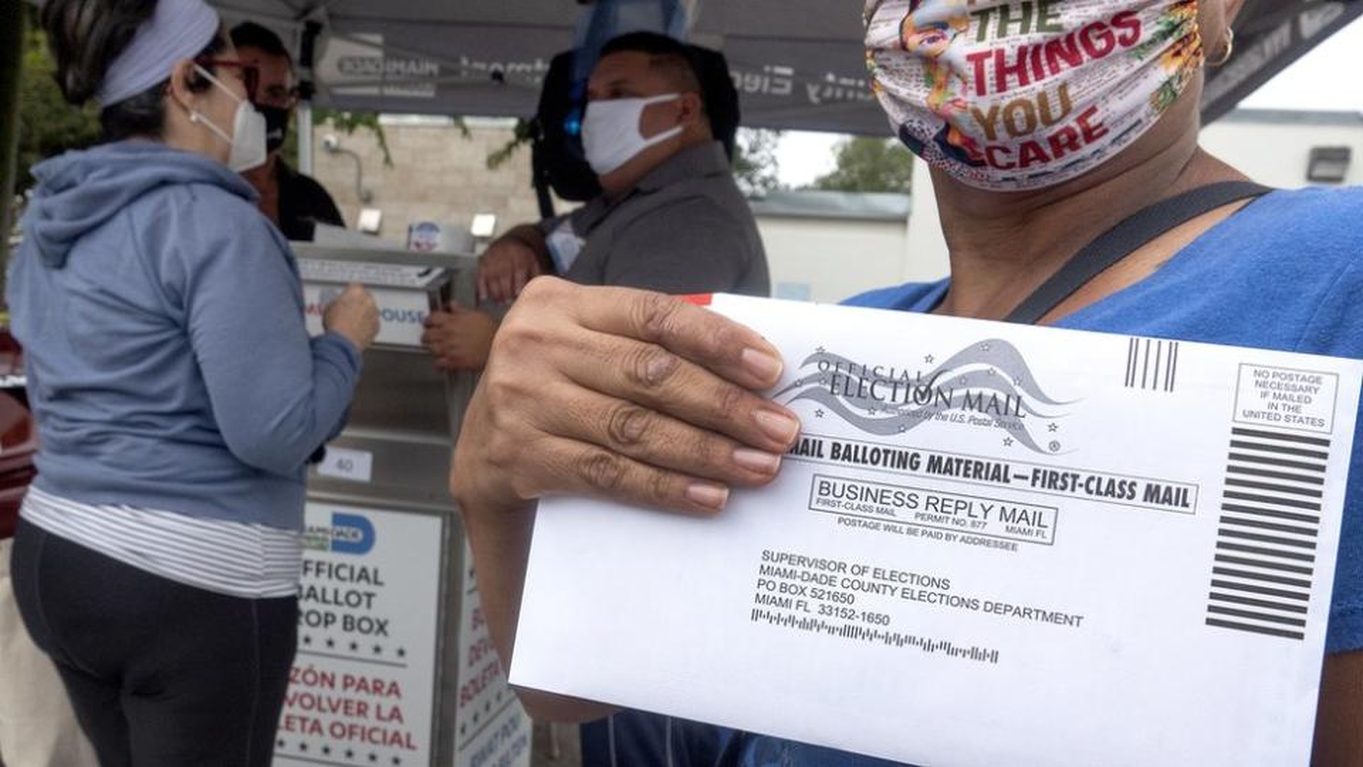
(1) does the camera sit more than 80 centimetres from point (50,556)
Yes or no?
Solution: yes
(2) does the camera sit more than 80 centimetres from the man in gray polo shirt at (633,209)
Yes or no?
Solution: yes
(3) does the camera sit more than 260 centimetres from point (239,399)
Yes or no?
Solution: no
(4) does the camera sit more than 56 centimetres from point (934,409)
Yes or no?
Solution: yes
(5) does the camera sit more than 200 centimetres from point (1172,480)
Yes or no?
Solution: no
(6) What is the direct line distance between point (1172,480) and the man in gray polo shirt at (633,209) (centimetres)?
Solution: approximately 108.3 centimetres
